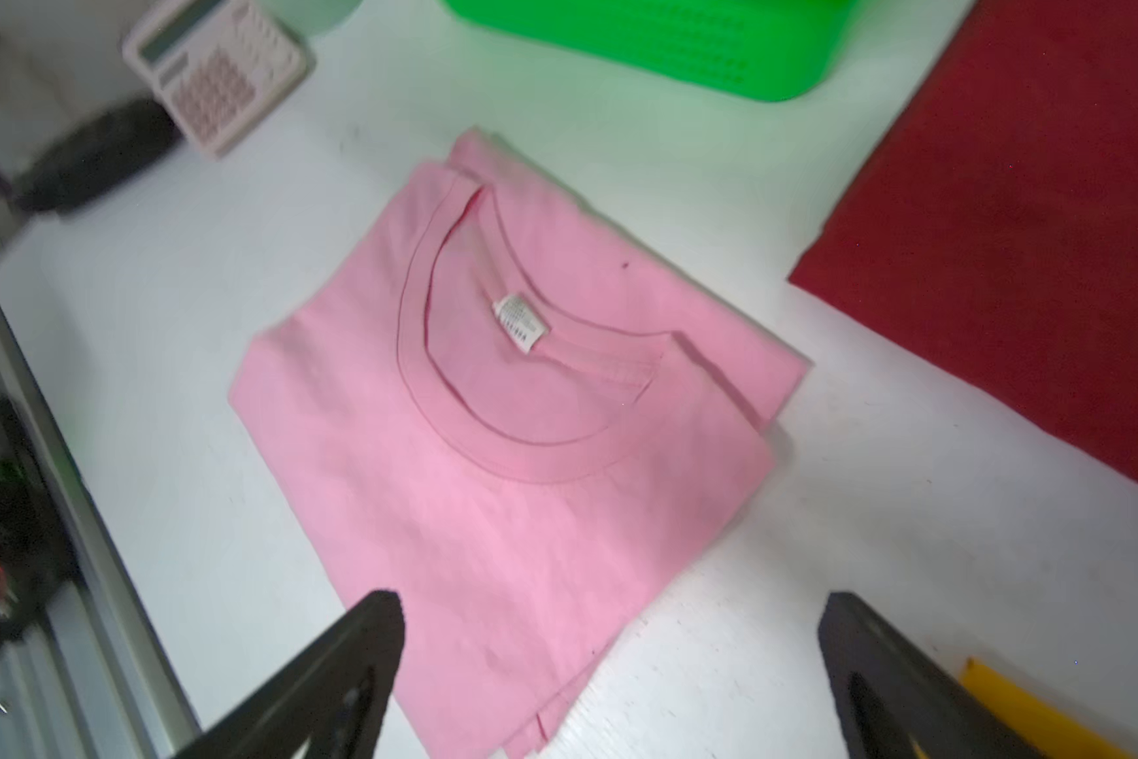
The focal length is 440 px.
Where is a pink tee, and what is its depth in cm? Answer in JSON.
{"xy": [512, 485], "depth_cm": 21.5}
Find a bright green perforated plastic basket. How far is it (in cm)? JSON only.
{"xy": [735, 33], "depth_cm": 22.6}
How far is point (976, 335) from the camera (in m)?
0.18
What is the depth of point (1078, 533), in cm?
16.7
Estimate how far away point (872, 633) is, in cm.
7.9
